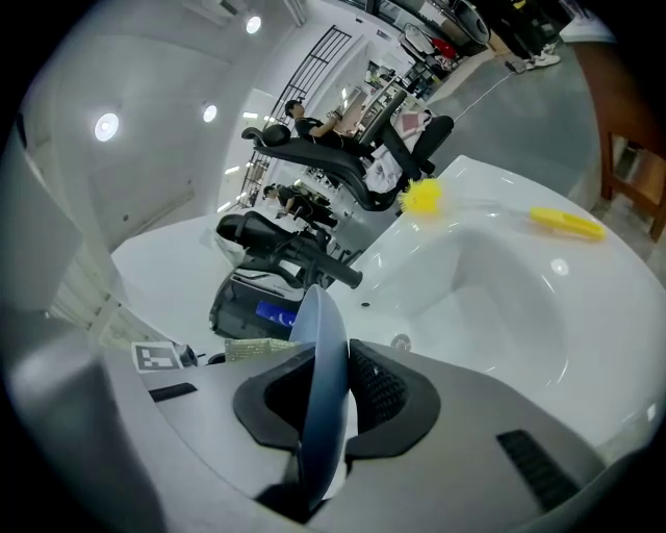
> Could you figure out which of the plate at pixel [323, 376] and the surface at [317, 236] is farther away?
surface at [317, 236]
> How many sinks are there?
One
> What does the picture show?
A gripper holds a blue-grey plate beside a white sink with a yellow brush on its rim, with people and equipment in a large room behind.
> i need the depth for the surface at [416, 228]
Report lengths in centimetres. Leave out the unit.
26.6
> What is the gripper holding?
It is holding a blue-grey plate.
